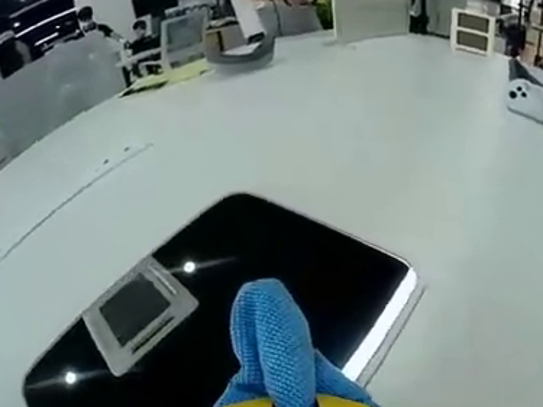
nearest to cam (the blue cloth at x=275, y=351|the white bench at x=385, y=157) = The blue cloth.
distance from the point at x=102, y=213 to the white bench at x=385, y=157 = 28.5 centimeters.
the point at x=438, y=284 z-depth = 15.8 centimeters.
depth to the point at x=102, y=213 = 27.9 centimeters.
